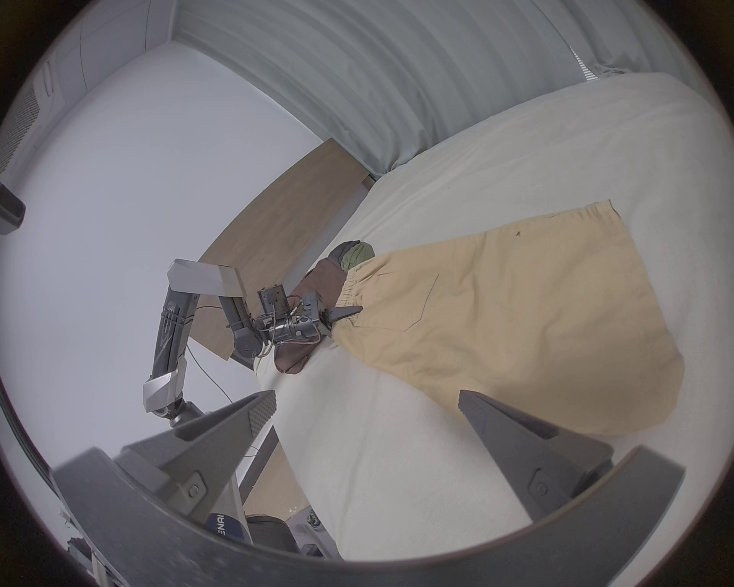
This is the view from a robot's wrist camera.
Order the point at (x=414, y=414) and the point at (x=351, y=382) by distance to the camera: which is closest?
point at (x=414, y=414)
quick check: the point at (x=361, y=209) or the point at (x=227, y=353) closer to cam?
point at (x=227, y=353)
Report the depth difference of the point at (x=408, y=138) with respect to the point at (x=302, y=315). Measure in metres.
0.617
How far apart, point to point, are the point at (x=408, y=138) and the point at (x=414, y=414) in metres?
1.362
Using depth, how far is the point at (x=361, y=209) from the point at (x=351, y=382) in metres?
0.951
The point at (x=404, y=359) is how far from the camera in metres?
0.255
